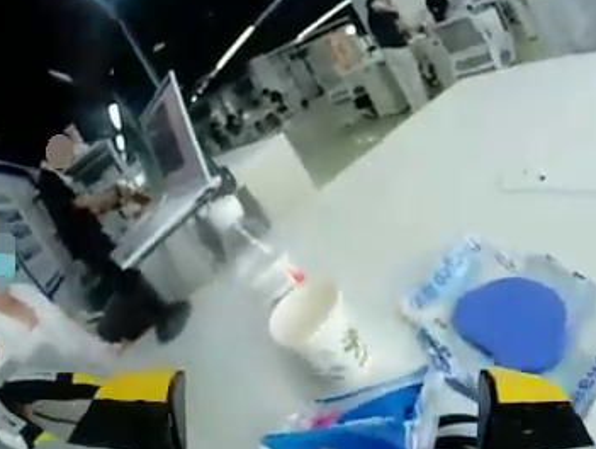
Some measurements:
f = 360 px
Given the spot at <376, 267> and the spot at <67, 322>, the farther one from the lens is the spot at <67, 322>.
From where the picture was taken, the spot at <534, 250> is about 29.1 cm away.
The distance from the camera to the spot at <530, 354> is 20.1 cm.
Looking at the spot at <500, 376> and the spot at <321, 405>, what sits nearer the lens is the spot at <500, 376>.
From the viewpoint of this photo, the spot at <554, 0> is 71.3 cm away.
